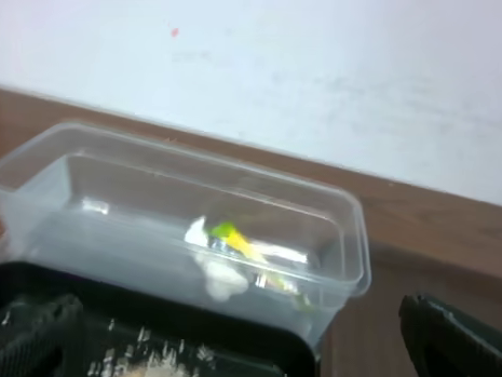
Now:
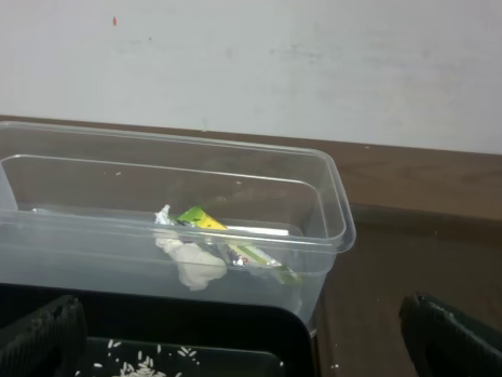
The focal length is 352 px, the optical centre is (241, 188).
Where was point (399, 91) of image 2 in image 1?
[432, 136]
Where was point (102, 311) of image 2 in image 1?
[137, 306]
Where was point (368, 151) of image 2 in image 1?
[392, 188]
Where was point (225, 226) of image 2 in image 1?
[250, 243]
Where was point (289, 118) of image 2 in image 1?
[322, 145]
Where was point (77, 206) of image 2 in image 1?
[120, 204]
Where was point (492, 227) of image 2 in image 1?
[500, 284]
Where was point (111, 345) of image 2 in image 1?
[140, 339]
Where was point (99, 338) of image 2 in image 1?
[129, 331]
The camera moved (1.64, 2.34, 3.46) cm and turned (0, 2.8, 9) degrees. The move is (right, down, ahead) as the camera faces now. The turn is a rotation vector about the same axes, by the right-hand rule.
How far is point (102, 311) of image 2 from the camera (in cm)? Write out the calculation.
Same point in image 1: (137, 306)
Lens distortion: small
Corrected for the turn = (137, 306) rotated by (0, -2.8, -9) degrees = (138, 324)
Shift in x = 138 - 102 = 36 px
Pixels from centre = 138 - 241 = -103 px
Depth = (focal length * move right - pixels from centre * move ahead) / shift = (352 * 1.64 - (-103) * 3.46) / 36 = (577.28 - (-356.38)) / 36 = 933.66 / 36 = 25.9 cm
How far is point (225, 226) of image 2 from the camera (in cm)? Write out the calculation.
Same point in image 1: (250, 243)
Lens distortion: small
Corrected for the turn = (250, 243) rotated by (0, -2.8, -9) degrees = (241, 242)
Shift in x = 241 - 225 = 16 px
Pixels from centre = 241 - 241 = 0 px
Depth = (focal length * move right - pixels from centre * move ahead) / shift = (352 * 1.64 - 0 * 3.46) / 16 = (577.28 - 0) / 16 = 577.28 / 16 = 36.1 cm
